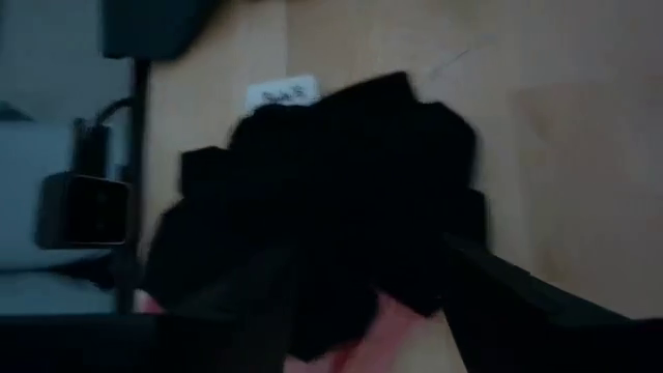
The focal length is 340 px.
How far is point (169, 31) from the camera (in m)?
0.24
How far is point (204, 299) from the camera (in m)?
0.06
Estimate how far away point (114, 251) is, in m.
0.23
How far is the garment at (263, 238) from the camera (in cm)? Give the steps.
Physical size ≈ 15.1 cm
Edges: (146, 269), (469, 186)
Size in the image = sqrt((469 - 146)^2 + (269 - 186)^2) = 333 px
Distance from the camera = focal length * physical size / size in the image = 340 * 15.1 / 333 = 15.4 cm
